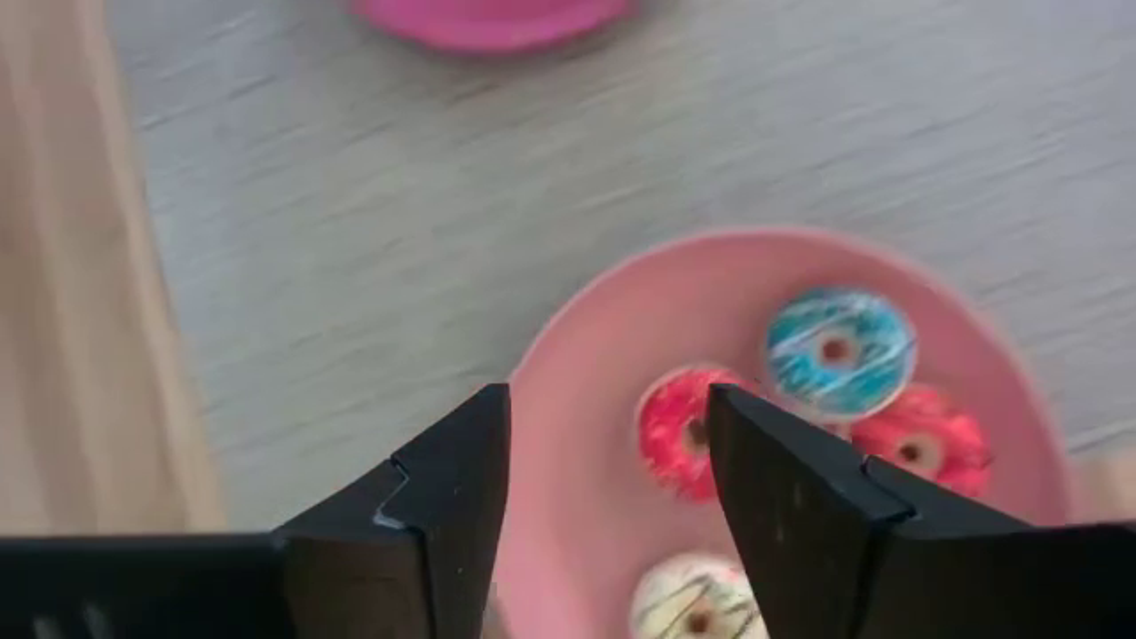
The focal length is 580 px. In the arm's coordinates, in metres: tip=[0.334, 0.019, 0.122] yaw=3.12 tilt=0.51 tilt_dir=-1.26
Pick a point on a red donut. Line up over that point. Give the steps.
Red donut: pixel (680, 432)
Going straight down, the gripper lands at: (646, 404)
Gap right in the image ≈ 0.012 m
Gap up in the image ≈ -0.011 m
Image right, in the arm's axes = (cos(yaw), sin(yaw)) = (cos(3.12), sin(3.12)) = (-1.000, 0.022)
Image up, in the arm's axes = (-sin(yaw), cos(yaw)) = (-0.022, -1.000)
Move = gap right × image right + gap up × image up = 0.012 × (-1.000, 0.022) + (-0.011) × (-0.022, -1.000) = (-0.012, 0.011) m
Target = tip + move = (0.334, 0.019) + (-0.012, 0.011) = (0.322, 0.030) m
Length of the move = √((-0.012)² + 0.011²) = 0.016 m
Lined up before moving (within 0.02 m)? 0.016 < 0.02, so yes
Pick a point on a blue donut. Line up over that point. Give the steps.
Blue donut: pixel (840, 354)
Going straight down, the gripper lands at: (646, 404)
Gap right in the image ≈ 0.068 m
Gap up in the image ≈ 0.017 m
Image right, in the arm's axes = (cos(yaw), sin(yaw)) = (cos(3.12), sin(3.12)) = (-1.000, 0.022)
Image up, in the arm's axes = (-sin(yaw), cos(yaw)) = (-0.022, -1.000)
Move = gap right × image right + gap up × image up = 0.068 × (-1.000, 0.022) + 0.017 × (-0.022, -1.000) = (-0.068, -0.016) m
Target = tip + move = (0.334, 0.019) + (-0.068, -0.016) = (0.266, 0.003) m
Length of the move = √((-0.068)² + (-0.016)²) = 0.070 m
Lined up before moving (within 0.02 m)? 0.070 ≥ 0.02, so no
